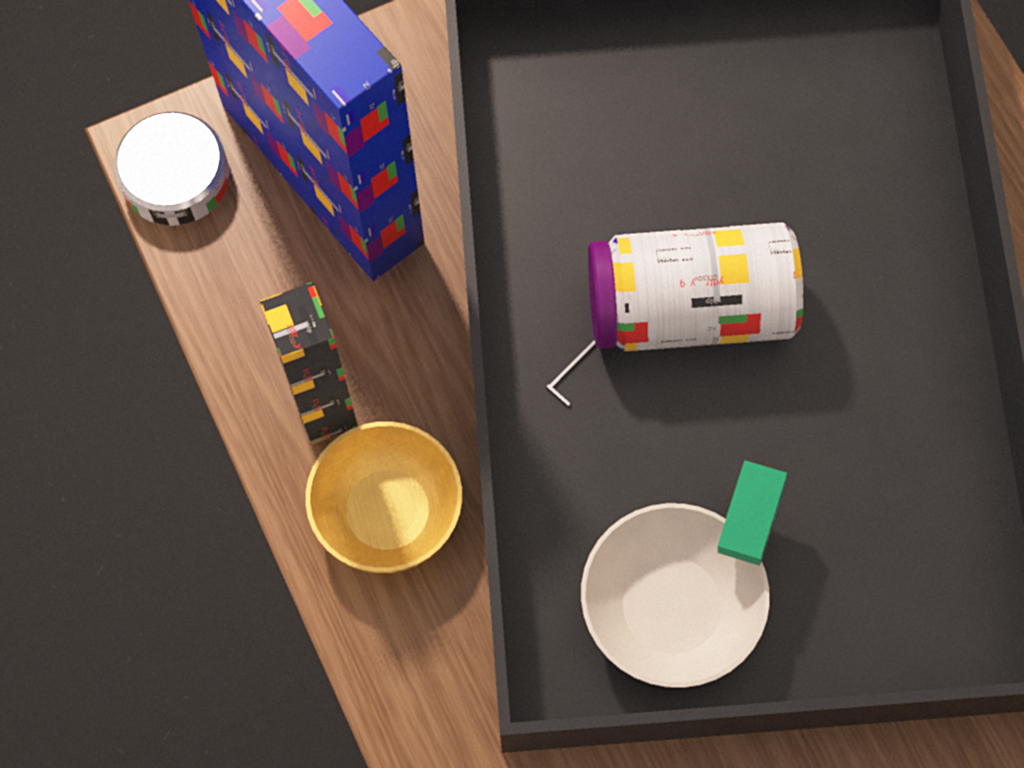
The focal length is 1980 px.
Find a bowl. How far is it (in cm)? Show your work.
Position in the image: (672, 597)
Opposite edges: (613, 526), (734, 667)
Size in pixels = sqrt((734 - 613)^2 + (667 - 526)^2) = 186 px
Real size: about 13.1 cm
Distance from the camera = focal length * real size / size in pixels = 1980 * 13.1 / 186 = 139.5 cm
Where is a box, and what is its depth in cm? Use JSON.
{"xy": [322, 115], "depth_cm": 130.0}
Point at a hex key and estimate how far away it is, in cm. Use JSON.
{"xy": [566, 371], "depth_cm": 148.7}
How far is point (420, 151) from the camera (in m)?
1.557
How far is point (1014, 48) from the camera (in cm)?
250.2
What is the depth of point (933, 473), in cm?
146.0
